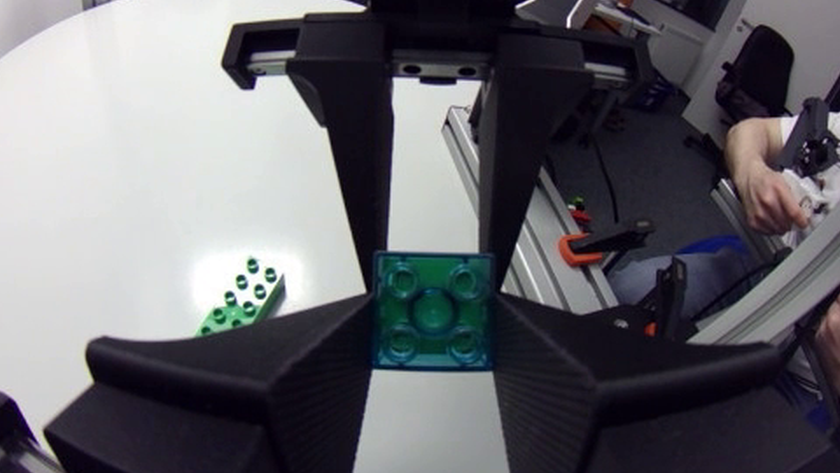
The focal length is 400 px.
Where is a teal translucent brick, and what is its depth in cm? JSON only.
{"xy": [434, 314], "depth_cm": 9.8}
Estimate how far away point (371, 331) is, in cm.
9.8
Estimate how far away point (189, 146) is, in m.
0.36
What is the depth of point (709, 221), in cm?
171.8
